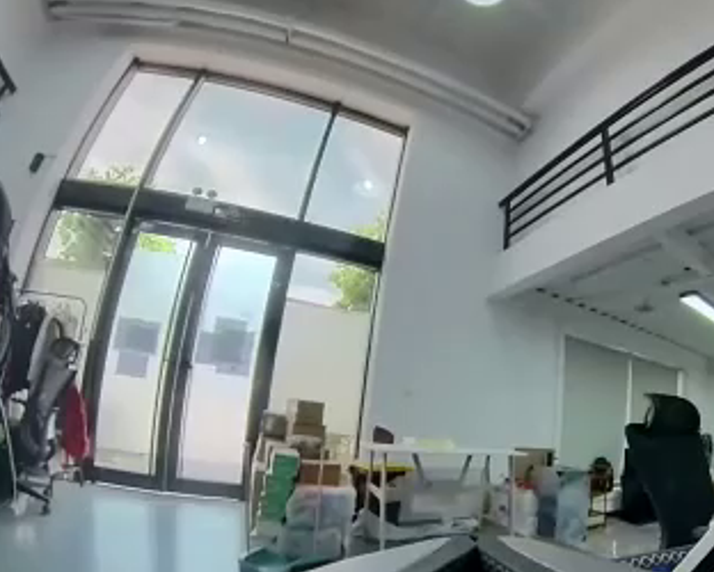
Is it more than 1.5 m from the camera to the point at (200,227)?
Options: No | Yes
Yes
Is it more than 2 m from the camera to the point at (493,108)?
Options: No | Yes
Yes
Is it more than 2 m from the camera to the point at (314,348)?
Options: No | Yes
Yes
